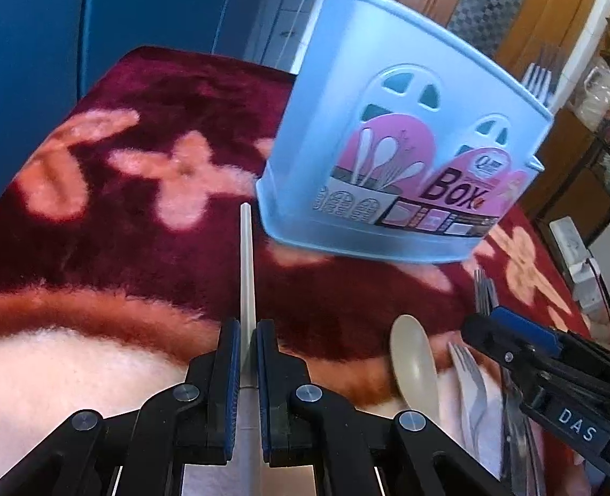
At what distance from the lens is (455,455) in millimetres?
58

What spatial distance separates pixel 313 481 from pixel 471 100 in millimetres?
178

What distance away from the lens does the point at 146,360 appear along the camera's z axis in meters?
0.11

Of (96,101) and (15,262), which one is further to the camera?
(96,101)

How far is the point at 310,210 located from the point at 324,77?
0.07 metres

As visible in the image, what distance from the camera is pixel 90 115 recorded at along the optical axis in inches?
7.88

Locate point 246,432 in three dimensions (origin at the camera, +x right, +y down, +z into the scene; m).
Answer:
(-0.019, 0.065, 0.103)

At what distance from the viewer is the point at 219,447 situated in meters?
0.06

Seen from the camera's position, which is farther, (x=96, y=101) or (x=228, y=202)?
(x=96, y=101)

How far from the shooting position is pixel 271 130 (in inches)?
10.78

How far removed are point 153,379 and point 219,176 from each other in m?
0.14

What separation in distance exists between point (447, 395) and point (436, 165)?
0.394ft

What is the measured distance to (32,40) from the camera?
0.30 m

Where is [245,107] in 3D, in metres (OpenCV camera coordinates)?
(-0.053, -0.131, 0.286)

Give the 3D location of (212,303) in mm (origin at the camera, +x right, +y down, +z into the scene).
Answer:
(-40, 25, 139)

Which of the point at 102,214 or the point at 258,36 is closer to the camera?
the point at 102,214

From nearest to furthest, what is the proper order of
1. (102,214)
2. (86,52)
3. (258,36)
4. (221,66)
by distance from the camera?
(102,214), (221,66), (86,52), (258,36)

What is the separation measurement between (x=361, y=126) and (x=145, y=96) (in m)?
0.21

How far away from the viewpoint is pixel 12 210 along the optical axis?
0.397 ft

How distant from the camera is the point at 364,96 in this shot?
13.0 cm

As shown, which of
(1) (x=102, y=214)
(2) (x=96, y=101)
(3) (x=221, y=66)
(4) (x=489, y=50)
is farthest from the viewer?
(4) (x=489, y=50)

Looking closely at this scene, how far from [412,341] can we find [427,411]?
3.7 centimetres

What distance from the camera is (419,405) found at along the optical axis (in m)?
0.14
